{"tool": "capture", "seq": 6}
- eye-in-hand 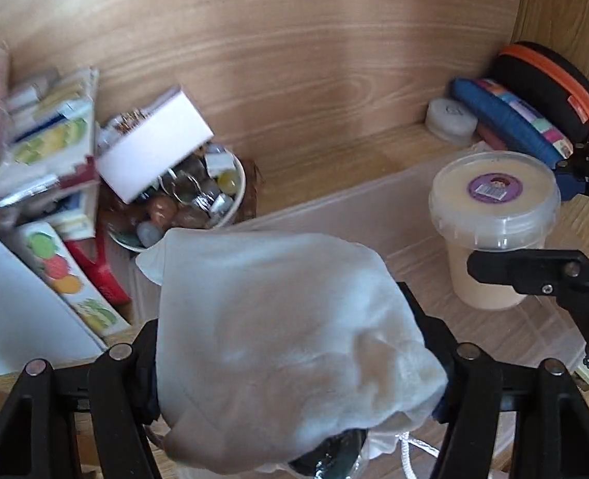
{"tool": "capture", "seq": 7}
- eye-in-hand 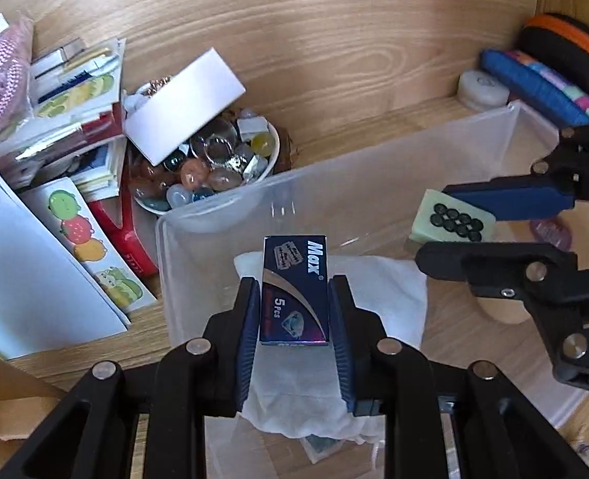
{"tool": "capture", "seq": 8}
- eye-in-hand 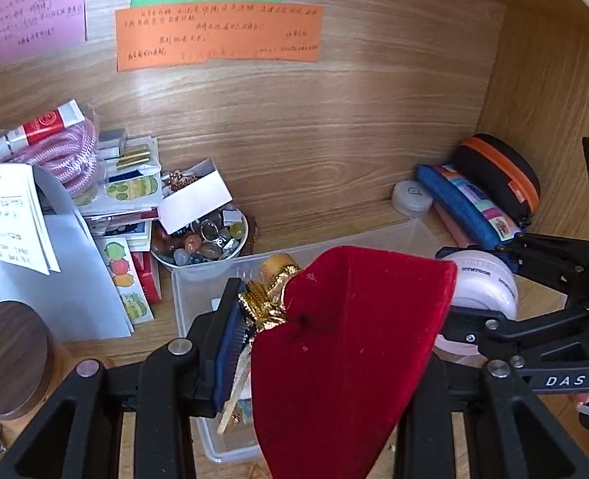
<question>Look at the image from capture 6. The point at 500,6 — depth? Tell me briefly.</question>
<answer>Depth: 257 millimeters.</answer>
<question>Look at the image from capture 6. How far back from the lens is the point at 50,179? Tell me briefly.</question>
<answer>The point at 50,179 sits about 109 millimeters away.</answer>
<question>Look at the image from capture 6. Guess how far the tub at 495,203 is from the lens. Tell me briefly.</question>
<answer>About 116 millimeters.</answer>
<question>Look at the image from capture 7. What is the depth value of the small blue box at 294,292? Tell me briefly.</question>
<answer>About 124 millimeters.</answer>
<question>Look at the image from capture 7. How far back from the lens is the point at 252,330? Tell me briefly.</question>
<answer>Somewhere near 103 millimeters.</answer>
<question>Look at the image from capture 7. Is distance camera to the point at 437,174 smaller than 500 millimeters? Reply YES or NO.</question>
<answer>YES</answer>
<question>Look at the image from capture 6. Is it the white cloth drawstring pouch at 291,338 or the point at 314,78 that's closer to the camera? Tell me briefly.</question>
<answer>The white cloth drawstring pouch at 291,338, it seems.</answer>
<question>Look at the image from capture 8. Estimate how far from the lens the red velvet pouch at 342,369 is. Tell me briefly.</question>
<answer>I'd estimate 78 millimeters.</answer>
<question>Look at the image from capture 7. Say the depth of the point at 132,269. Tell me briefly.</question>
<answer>Close to 183 millimeters.</answer>
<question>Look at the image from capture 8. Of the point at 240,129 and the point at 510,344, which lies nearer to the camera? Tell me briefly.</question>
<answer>The point at 510,344, by the look of it.</answer>
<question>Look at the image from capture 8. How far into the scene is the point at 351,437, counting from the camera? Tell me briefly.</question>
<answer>Its depth is about 68 millimeters.</answer>
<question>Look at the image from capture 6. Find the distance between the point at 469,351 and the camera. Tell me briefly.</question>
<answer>I'd estimate 76 millimeters.</answer>
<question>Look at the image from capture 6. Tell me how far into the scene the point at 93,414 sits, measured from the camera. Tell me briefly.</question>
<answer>I'd estimate 52 millimeters.</answer>
